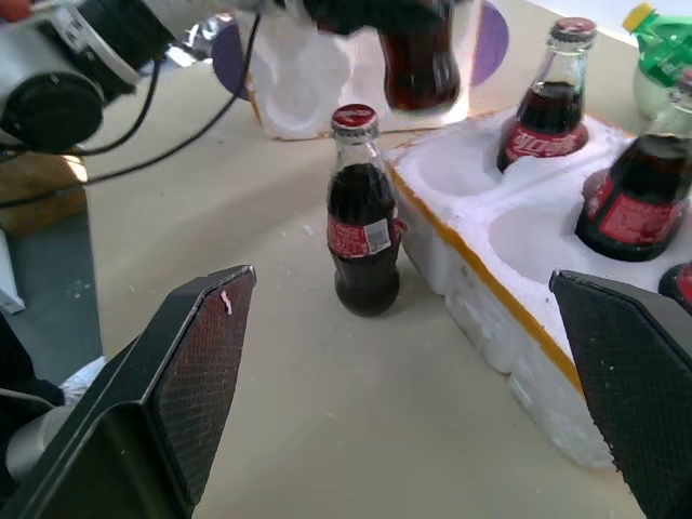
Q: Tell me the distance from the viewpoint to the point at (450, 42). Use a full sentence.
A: The distance from the camera to the point at (450, 42) is 25.9 centimeters.
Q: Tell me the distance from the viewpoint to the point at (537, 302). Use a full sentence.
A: The distance from the camera to the point at (537, 302) is 24.2 centimeters.
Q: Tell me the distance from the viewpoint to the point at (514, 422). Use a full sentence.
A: The distance from the camera to the point at (514, 422) is 29.6 centimeters.
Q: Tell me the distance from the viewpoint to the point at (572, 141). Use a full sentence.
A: The distance from the camera to the point at (572, 141) is 31.6 centimeters.
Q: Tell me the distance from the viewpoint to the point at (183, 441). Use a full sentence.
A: The distance from the camera to the point at (183, 441) is 6.3 centimeters.
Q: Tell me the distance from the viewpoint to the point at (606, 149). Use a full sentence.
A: The distance from the camera to the point at (606, 149) is 31.2 centimeters.
